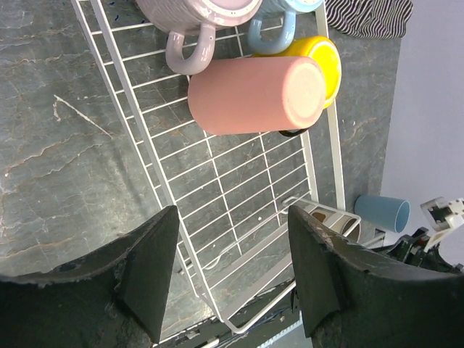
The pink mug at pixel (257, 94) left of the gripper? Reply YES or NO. NO
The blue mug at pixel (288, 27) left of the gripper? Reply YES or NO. NO
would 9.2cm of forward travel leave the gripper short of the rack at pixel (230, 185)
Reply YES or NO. YES
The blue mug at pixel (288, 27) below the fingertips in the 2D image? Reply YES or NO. NO
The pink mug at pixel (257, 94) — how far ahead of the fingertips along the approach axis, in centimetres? 13cm
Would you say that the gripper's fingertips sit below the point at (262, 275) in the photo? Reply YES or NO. NO
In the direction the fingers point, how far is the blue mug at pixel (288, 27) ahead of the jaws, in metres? 0.23m
